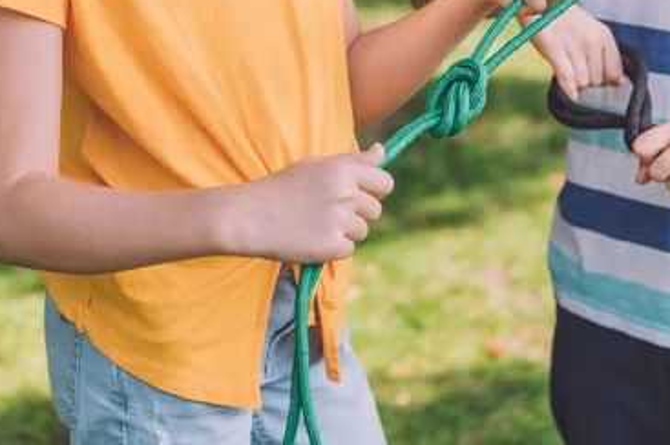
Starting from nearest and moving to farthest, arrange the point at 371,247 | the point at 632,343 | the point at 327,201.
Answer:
the point at 327,201, the point at 632,343, the point at 371,247

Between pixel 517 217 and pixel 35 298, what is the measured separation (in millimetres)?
1288

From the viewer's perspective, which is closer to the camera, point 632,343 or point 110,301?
point 110,301

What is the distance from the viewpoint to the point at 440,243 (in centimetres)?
397

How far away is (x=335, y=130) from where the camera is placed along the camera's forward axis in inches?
73.0

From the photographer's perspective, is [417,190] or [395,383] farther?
[417,190]

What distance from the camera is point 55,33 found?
63.4 inches

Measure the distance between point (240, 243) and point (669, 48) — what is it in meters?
0.79

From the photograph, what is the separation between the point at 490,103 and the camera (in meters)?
4.56

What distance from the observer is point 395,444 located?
10.8ft

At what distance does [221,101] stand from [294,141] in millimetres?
112

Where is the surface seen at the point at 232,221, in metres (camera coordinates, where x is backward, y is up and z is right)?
(-1.50, 0.00, -0.10)

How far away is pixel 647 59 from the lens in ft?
6.73

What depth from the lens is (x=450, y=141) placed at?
4.46 metres

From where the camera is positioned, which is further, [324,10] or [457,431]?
[457,431]

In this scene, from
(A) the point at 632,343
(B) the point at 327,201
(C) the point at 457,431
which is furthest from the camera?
(C) the point at 457,431

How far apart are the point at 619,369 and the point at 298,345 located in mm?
703

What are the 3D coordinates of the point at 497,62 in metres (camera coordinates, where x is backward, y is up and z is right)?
(-1.75, 0.19, 0.19)

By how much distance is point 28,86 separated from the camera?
1591mm

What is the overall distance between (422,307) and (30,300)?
0.97 metres

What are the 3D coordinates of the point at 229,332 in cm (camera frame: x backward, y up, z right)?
(-179, -13, -13)

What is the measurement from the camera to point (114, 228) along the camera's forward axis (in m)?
1.55

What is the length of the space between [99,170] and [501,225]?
241 cm
